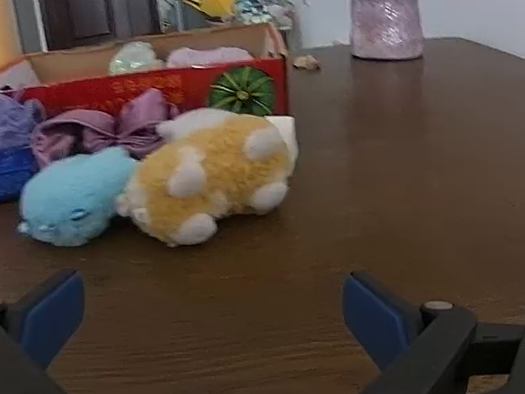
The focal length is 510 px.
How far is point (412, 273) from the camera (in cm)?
23.9
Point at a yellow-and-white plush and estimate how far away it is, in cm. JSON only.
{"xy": [214, 177], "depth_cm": 28.5}
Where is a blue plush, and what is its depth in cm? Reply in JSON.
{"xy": [77, 188], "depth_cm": 30.4}
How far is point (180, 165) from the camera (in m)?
0.280
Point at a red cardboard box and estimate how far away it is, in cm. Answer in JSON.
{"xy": [162, 81], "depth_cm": 42.0}
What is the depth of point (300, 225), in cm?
29.8
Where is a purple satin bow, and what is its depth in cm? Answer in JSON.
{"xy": [108, 123], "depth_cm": 39.8}
